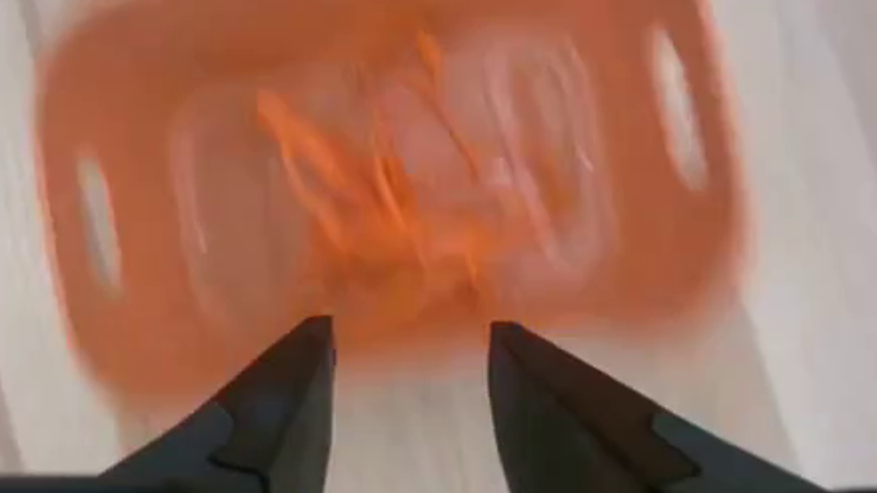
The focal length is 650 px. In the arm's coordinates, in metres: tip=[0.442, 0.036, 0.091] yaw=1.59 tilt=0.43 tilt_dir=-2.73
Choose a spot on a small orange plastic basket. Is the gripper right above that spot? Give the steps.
Small orange plastic basket: pixel (516, 6)
Going straight down, the gripper lands at: (441, 309)
Gap right in the image ≈ 0.022 m
Gap up in the image ≈ 0.085 m
Image right, in the arm's axes = (cos(yaw), sin(yaw)) = (cos(1.59), sin(1.59)) = (-0.019, 1.000)
Image up, in the arm's axes = (-sin(yaw), cos(yaw)) = (-1.000, -0.019)
Move = gap right · image right + gap up · image up = 0.022 · (-0.019, 1.000) + 0.085 · (-1.000, -0.019) = (-0.085, 0.020) m
New position = tip + move = (0.442, 0.036) + (-0.085, 0.020) = (0.357, 0.056) m
Distance to move = √((-0.085)² + 0.020²) = 0.087 m
Lined up (within 0.02 m)? 0.087 ≥ 0.02, so no
